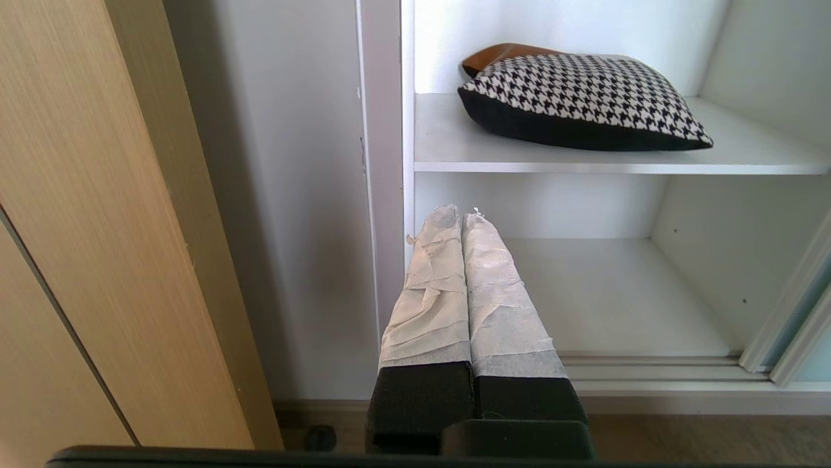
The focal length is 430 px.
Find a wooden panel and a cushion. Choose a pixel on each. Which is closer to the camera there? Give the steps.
Wooden panel: at (97, 228), depth: about 30.0 cm
Cushion: at (583, 97), depth: about 70.7 cm
Comparison: 30.0 < 70.7
Closer to the camera: wooden panel
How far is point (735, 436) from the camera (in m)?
0.852
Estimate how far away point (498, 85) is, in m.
0.704
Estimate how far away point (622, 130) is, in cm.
69.8
